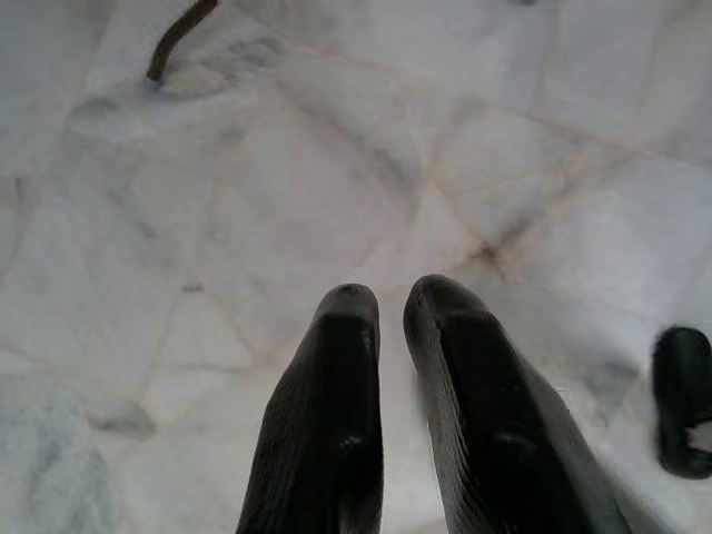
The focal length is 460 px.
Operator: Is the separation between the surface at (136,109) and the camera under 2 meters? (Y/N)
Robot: Y
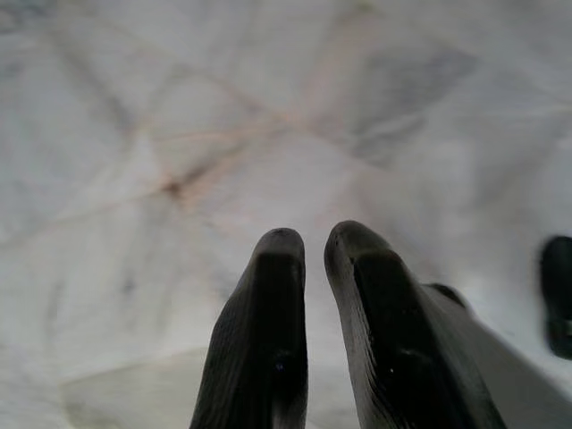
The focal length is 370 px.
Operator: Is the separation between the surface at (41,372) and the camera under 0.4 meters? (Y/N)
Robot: N
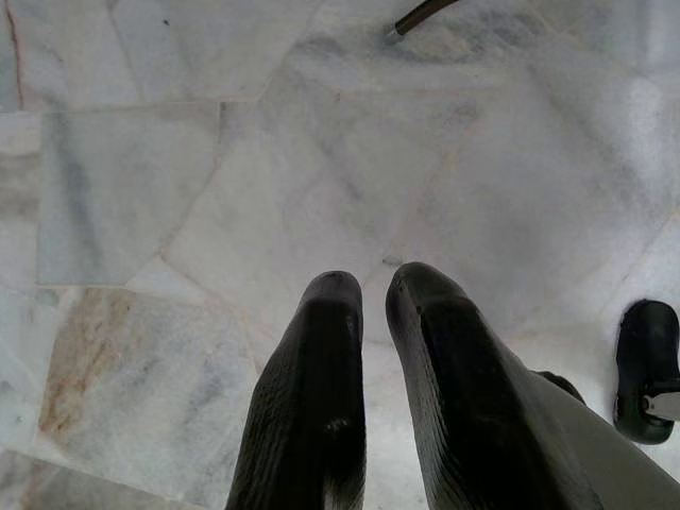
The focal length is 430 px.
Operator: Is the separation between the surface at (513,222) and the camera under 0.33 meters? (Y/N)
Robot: N
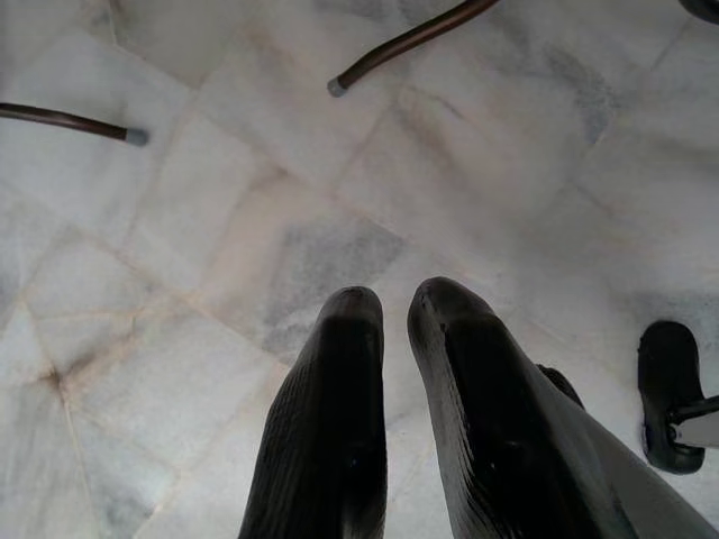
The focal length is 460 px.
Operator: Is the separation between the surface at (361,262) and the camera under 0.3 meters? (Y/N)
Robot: N
